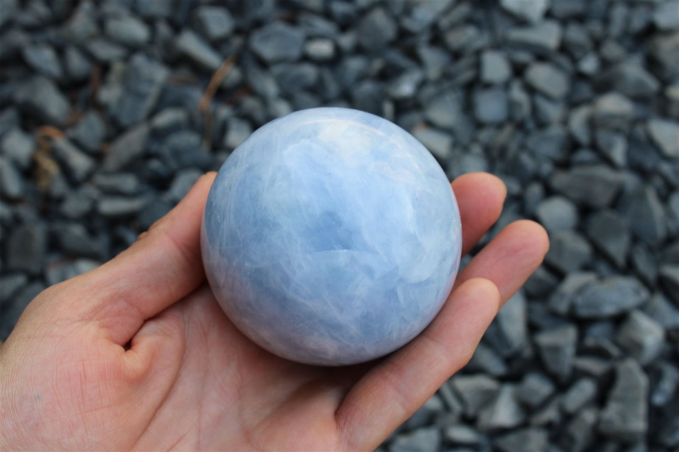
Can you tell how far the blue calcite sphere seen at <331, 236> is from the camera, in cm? 31.6
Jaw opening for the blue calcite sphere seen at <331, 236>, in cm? 8.2
